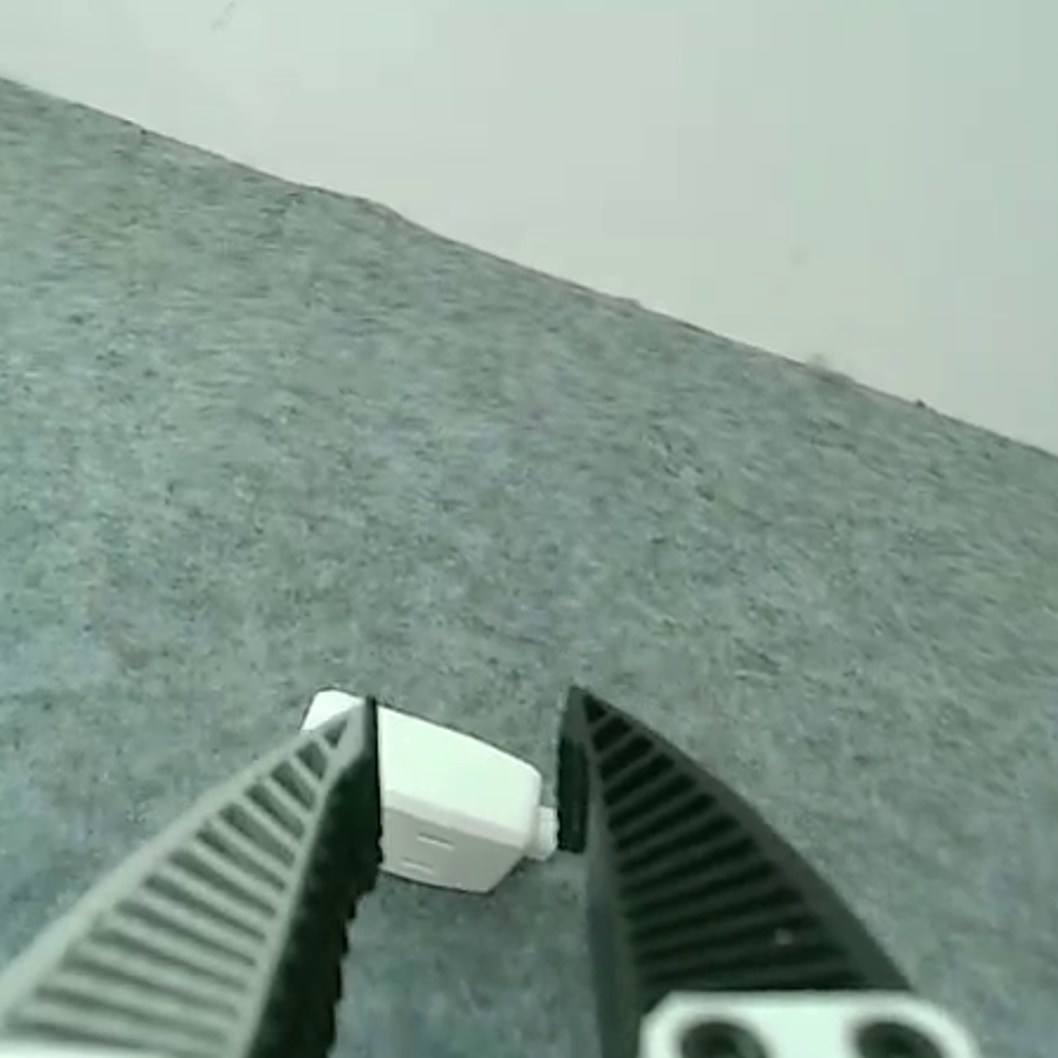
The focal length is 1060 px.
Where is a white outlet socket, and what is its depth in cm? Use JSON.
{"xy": [435, 806], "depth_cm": 20.5}
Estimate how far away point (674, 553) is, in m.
0.33
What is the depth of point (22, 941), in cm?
19.4
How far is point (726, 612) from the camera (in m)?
0.31
